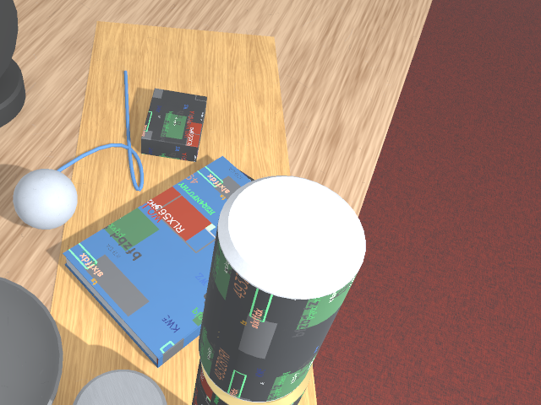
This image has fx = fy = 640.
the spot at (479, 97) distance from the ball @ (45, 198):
2082 mm
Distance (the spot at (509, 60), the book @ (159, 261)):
2311 mm
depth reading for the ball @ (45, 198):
666 mm
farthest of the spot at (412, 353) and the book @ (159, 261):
the spot at (412, 353)
